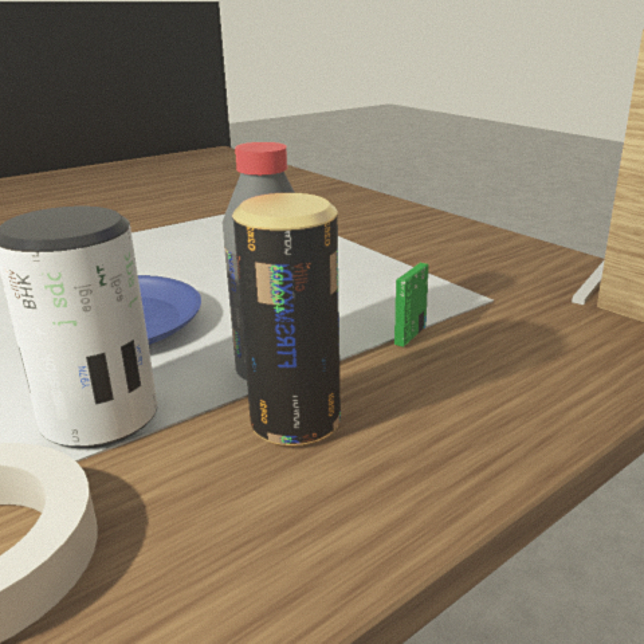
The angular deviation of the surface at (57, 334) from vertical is 0°.
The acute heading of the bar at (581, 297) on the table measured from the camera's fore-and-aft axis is 36°.
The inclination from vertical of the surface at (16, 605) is 0°.
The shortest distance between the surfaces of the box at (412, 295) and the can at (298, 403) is 90 mm.
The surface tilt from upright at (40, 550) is 90°.
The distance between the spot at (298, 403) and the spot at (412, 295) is 149 mm.
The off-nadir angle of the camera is 64°.
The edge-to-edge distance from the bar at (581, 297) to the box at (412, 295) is 137 mm.
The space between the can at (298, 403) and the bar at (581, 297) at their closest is 253 mm.
